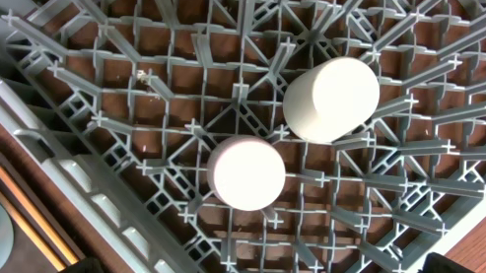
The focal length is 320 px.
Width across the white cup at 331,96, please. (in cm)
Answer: 6.1
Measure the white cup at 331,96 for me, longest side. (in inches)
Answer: 3.6
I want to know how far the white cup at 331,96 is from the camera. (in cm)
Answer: 25.8
